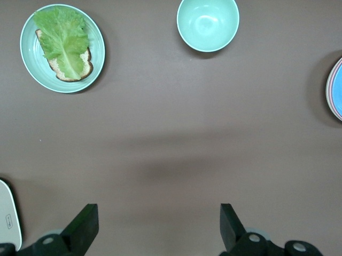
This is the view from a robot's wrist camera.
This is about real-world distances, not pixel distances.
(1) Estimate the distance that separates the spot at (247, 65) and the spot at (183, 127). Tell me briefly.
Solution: Best guess: 22.1cm.
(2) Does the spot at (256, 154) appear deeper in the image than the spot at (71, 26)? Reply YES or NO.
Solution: YES
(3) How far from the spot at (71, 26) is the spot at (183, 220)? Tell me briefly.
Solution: They're about 56.6cm apart.
